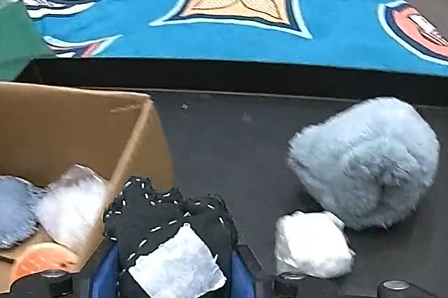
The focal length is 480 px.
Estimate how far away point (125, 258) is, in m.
0.122
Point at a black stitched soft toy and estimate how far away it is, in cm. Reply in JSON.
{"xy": [169, 266], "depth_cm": 12.0}
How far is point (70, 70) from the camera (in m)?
0.426
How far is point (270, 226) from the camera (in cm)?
29.4
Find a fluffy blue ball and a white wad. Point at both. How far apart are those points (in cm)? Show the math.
Fluffy blue ball: pixel (367, 165), depth ~ 24.2 cm
White wad: pixel (312, 245), depth ~ 25.1 cm
Difference across the image ~ 5.2 cm
Depth difference = 25.1 - 24.2 = 0.9 cm
Total distance = sqrt(difference across the image**2 + depth difference**2) = sqrt(5.2**2 + 0.9**2) = 5.3 cm
